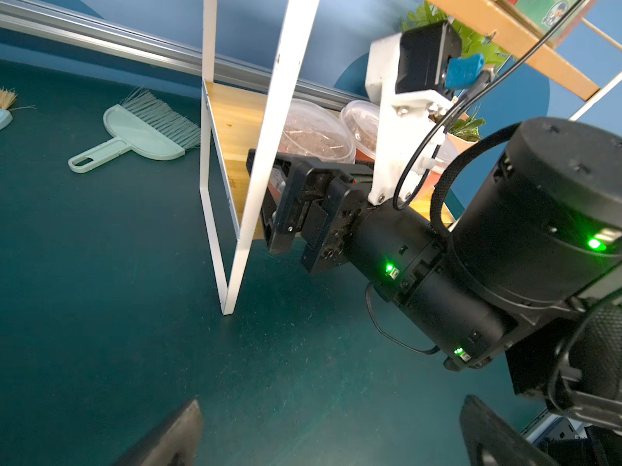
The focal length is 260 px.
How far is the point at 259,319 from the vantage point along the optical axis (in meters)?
0.334

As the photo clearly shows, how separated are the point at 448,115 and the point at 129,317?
0.339m

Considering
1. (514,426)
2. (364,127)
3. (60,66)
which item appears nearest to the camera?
(364,127)

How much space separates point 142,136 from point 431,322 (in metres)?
0.467

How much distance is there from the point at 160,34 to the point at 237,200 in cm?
41.1

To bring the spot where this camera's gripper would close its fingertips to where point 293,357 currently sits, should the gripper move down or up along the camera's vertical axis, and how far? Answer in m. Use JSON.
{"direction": "down", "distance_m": 0.091}

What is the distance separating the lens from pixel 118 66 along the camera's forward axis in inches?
18.47

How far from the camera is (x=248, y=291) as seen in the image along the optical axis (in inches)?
13.79

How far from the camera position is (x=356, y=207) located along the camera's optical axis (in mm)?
160

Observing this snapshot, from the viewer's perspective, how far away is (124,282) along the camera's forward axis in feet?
1.013

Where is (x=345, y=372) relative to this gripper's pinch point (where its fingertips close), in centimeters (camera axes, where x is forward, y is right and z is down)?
(24.1, 3.9, 11.7)

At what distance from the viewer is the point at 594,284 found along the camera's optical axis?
3.81 inches

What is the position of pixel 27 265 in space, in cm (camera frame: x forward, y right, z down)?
(28.8, -28.8, 3.2)

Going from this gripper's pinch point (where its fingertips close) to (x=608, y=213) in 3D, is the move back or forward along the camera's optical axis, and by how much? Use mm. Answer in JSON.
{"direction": "back", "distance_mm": 17}

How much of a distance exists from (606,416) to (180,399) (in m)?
0.322

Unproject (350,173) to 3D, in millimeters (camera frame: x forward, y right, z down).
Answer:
(161, 25, -33)

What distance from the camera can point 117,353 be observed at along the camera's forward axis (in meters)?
0.269

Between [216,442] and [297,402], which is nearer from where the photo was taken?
[216,442]

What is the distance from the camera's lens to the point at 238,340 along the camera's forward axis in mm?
312

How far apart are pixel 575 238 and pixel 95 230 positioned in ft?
1.389

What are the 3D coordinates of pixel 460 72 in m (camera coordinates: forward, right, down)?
(0.134, 0.077, -0.077)

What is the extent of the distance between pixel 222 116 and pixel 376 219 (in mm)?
204

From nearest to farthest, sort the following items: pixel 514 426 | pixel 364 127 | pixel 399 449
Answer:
pixel 364 127 → pixel 399 449 → pixel 514 426

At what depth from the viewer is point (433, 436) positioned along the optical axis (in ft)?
1.057

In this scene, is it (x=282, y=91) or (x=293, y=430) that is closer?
(x=282, y=91)

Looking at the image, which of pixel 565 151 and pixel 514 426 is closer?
pixel 565 151

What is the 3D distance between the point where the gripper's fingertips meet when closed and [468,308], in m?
0.082
